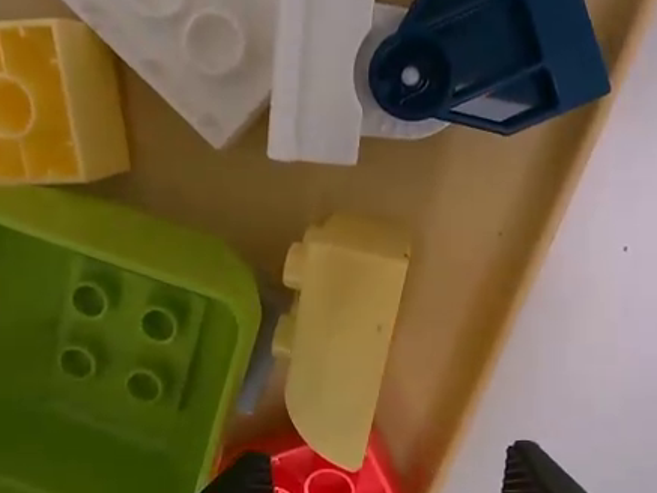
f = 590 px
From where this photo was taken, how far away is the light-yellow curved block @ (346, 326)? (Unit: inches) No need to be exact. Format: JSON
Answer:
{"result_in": 5}
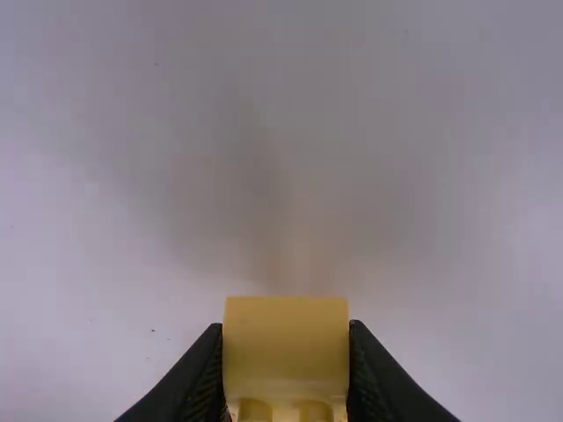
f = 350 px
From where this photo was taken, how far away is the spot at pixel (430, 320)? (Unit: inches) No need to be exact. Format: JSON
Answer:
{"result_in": 5}
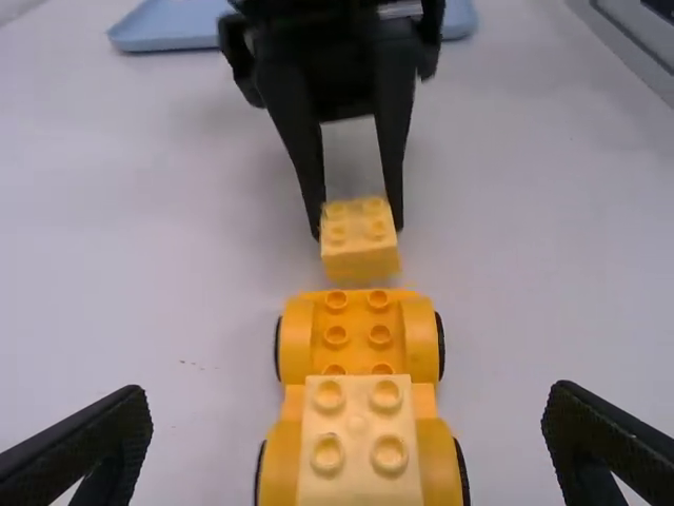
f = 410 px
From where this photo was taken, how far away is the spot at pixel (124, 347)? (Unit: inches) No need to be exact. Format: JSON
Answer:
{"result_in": 7}
